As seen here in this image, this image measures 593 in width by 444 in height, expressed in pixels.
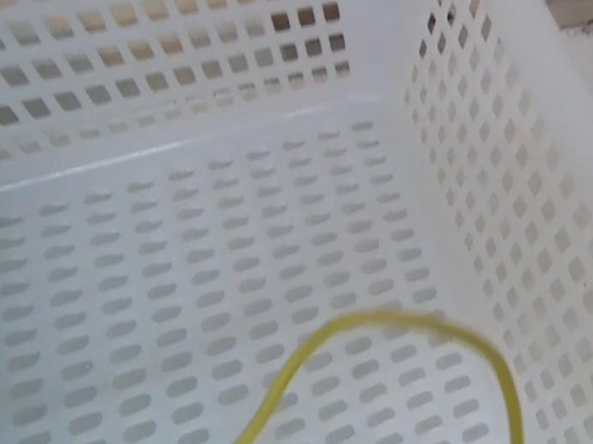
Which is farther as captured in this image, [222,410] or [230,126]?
[230,126]

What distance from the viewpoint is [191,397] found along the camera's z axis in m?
0.242

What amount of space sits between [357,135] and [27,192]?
13.1 cm

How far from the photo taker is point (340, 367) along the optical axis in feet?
0.769

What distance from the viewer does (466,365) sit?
0.732ft

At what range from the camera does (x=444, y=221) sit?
244mm

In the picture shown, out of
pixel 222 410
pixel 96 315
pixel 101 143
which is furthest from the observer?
pixel 101 143

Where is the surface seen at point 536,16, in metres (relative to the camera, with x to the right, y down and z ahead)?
(0.072, -0.061, 0.167)

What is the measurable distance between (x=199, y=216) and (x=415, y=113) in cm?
10.0

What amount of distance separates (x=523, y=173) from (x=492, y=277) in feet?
0.159

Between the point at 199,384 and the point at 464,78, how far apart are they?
0.147m

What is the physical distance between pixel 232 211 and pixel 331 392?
0.086m

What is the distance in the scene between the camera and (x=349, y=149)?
27.5cm

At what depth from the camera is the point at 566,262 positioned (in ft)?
0.541

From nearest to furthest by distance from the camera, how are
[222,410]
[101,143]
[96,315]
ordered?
[222,410], [96,315], [101,143]

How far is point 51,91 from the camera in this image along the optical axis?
0.266 metres

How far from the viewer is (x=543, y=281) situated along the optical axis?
18.1 cm

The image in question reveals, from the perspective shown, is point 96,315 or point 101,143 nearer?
point 96,315

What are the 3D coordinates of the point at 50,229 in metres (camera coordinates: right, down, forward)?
(-0.089, 0.003, 0.281)

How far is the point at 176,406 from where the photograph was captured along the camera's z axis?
0.241 metres

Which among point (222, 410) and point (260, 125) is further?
point (260, 125)

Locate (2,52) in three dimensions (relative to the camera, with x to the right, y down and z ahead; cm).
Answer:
(-9.4, -5.5, 25.3)

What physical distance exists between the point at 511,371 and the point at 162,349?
0.437 feet
